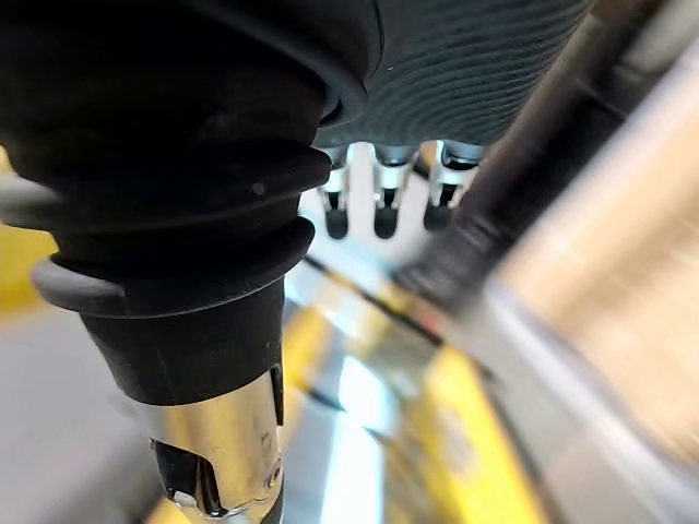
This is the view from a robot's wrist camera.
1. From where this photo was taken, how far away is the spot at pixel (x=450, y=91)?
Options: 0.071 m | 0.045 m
0.071 m
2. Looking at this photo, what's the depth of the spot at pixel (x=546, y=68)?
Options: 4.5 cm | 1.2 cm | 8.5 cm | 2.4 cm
8.5 cm
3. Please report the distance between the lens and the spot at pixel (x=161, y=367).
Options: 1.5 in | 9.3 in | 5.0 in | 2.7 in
2.7 in
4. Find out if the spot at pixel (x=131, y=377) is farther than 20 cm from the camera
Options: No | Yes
No
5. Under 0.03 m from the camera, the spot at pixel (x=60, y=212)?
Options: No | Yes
No
